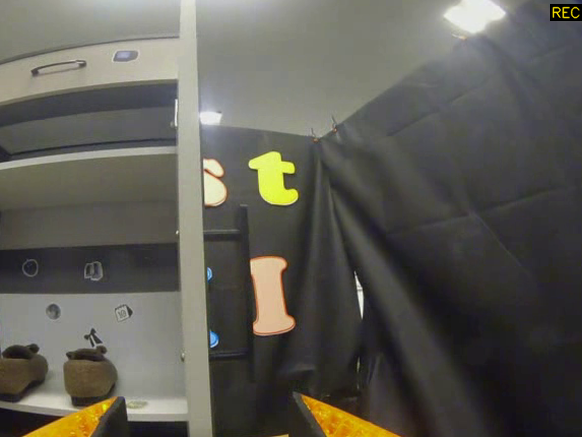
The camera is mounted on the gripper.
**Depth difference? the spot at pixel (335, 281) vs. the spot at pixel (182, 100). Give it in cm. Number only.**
103.5

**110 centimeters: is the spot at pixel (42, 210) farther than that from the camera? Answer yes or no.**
no

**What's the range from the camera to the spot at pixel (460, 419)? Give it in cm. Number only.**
67.5

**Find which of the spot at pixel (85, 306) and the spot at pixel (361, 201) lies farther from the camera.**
spot at pixel (361, 201)

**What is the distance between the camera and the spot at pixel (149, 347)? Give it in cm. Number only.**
61.2

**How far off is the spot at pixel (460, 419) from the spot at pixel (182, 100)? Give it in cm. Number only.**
103.1

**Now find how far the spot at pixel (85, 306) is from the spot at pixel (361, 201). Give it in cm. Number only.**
100.6

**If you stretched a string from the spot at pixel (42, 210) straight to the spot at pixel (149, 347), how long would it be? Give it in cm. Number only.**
46.4

